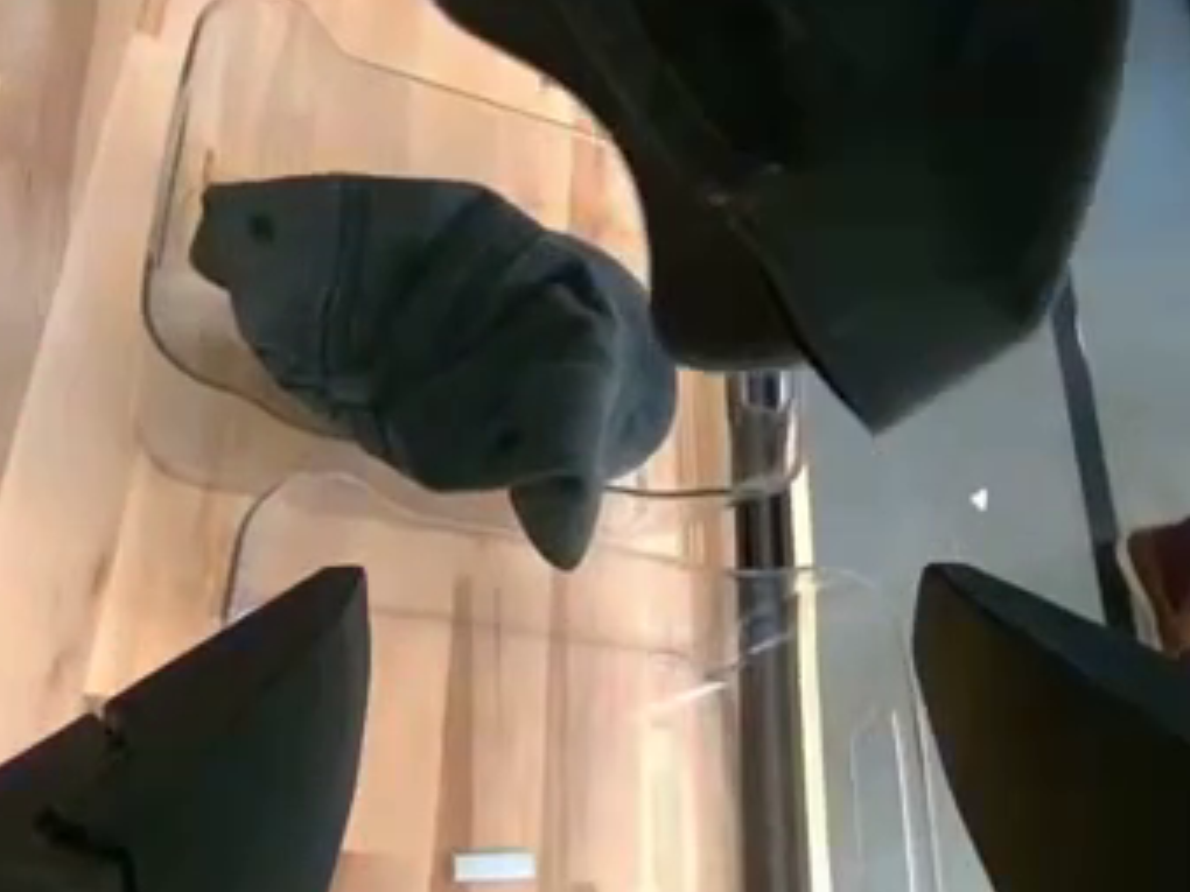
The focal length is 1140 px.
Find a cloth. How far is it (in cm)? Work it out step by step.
Location: (446, 323)
Edge pixels: (212, 188), (653, 453)
Size in the image = √((653 − 212)² + (453 − 188)²) = 514 px
Actual size ≈ 18.1 cm
Depth = focal length × actual size ÷ size in the image = 1140 × 18.1 ÷ 514 = 40.1 cm
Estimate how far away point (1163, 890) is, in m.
0.07
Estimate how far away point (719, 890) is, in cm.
47.2
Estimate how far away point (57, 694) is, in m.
0.40
